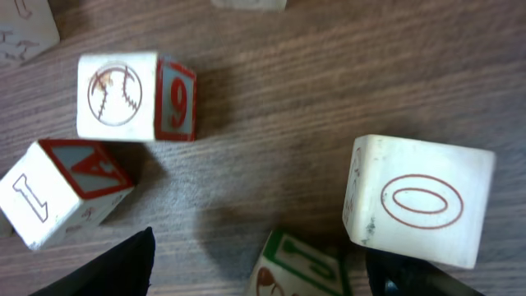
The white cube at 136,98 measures 29 millimeters across.
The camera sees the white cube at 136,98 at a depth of 87 millimeters.
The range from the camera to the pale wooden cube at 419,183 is 69 millimeters.
